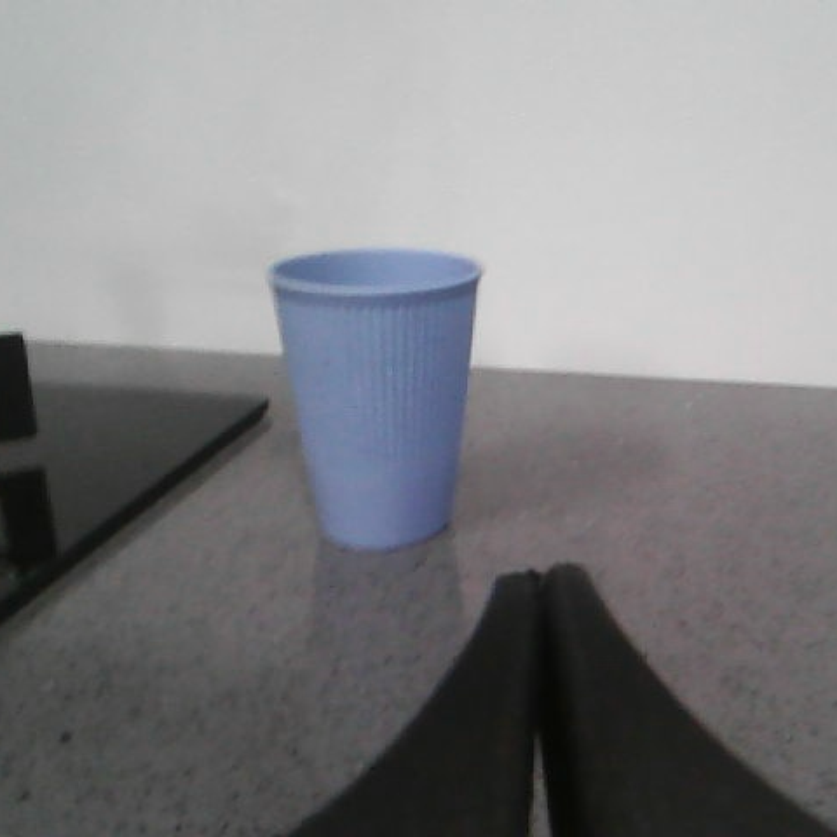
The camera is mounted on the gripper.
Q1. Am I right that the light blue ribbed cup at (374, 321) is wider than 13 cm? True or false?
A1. false

